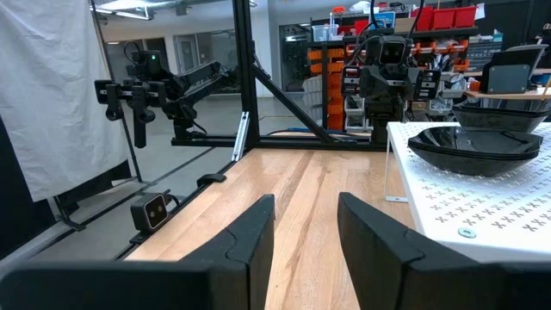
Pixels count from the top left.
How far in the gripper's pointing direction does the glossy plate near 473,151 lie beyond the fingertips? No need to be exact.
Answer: 11 cm
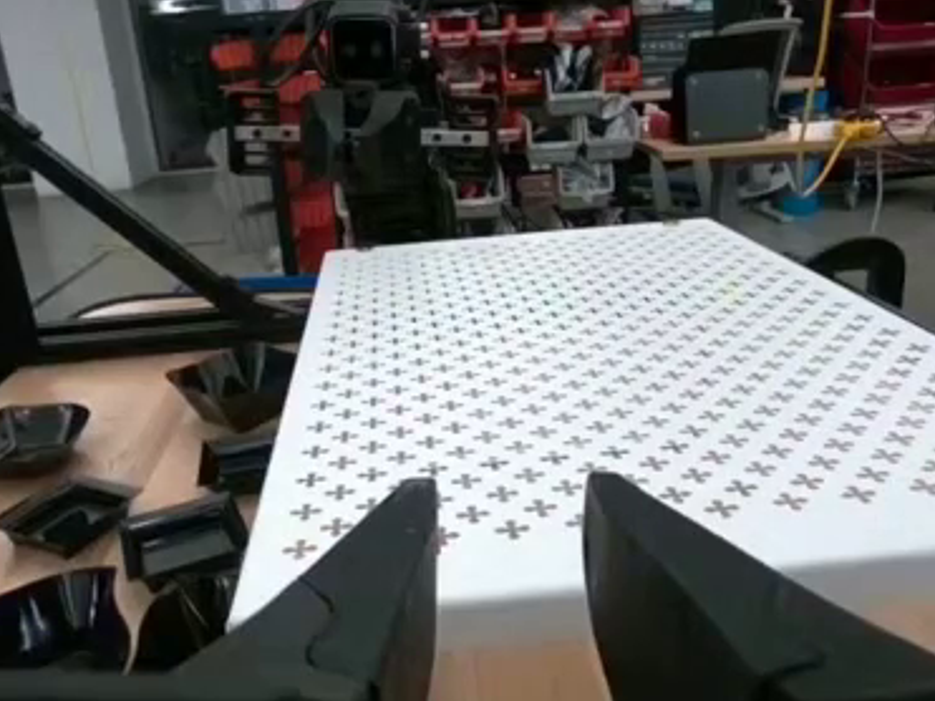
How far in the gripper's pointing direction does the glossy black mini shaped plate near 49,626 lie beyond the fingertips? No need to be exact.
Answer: 19 cm
